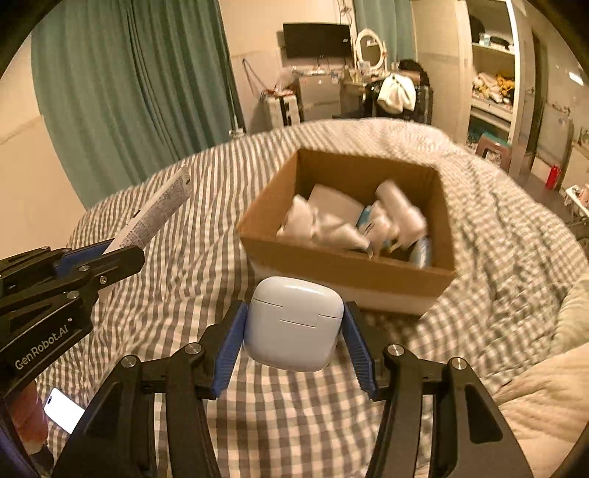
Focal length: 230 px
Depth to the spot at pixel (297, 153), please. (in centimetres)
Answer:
29.4 centimetres.
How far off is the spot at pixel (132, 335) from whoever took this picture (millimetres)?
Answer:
264 millimetres or so.
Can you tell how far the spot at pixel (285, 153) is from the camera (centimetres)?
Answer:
About 52.0 centimetres.
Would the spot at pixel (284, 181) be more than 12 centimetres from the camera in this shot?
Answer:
Yes
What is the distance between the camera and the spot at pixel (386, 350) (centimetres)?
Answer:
7.6 centimetres or so.
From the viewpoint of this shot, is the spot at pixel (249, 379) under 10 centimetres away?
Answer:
No
